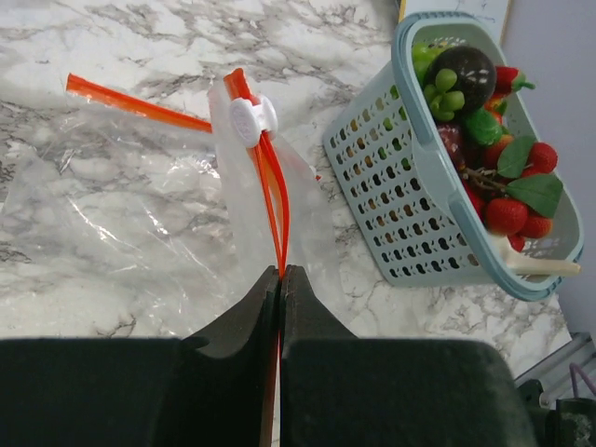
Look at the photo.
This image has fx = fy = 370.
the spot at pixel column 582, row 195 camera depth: 66 centimeters
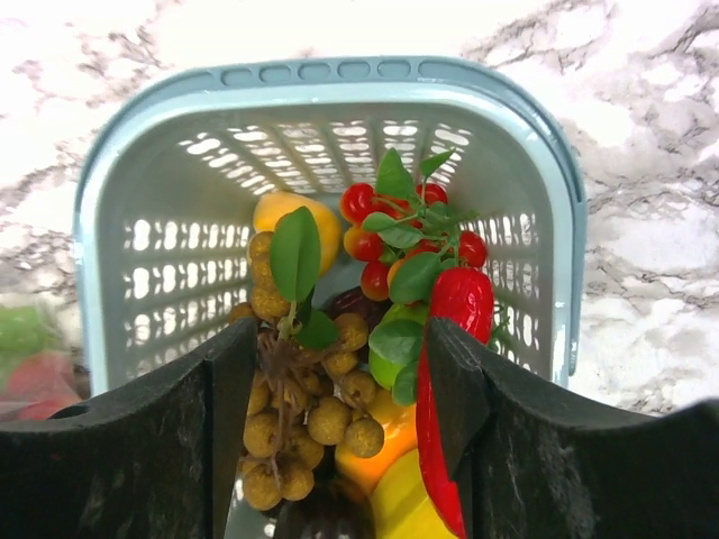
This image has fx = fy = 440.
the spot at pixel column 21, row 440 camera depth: 4 centimeters
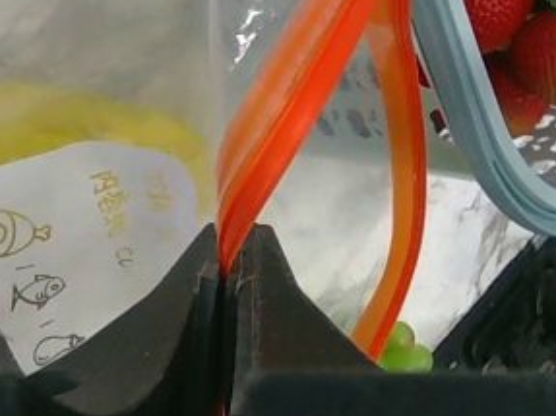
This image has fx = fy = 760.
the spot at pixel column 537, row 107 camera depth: 32 centimeters
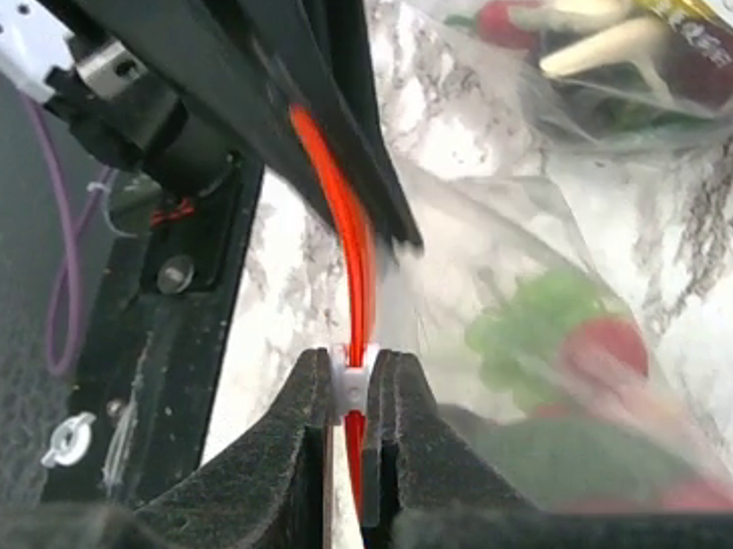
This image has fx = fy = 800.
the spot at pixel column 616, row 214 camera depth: 44 centimeters
